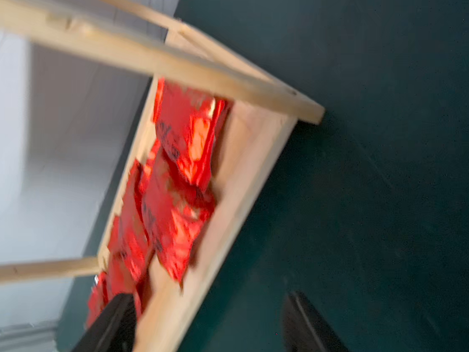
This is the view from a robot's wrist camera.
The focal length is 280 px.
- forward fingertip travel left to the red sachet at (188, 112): 0.107 meters
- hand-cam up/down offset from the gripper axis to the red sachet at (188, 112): up 0.029 meters
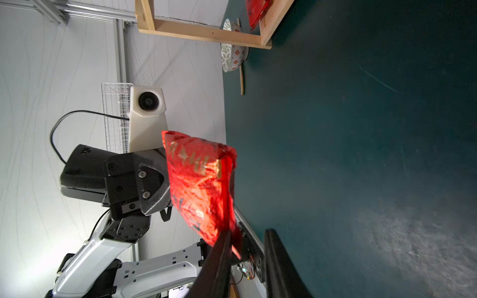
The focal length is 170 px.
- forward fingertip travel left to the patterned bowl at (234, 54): 0.400 meters
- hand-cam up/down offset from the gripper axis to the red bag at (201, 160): up 0.039 meters
